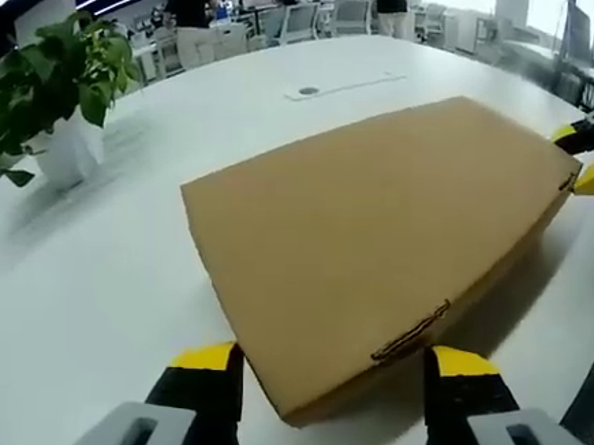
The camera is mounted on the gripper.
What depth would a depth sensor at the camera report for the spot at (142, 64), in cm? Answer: 243.2
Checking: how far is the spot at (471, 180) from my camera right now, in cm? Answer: 15.3
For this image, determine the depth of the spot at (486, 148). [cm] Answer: 18.1
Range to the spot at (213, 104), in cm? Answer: 55.3
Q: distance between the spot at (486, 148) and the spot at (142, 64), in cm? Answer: 333.0
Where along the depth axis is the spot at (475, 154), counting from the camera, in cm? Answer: 17.4
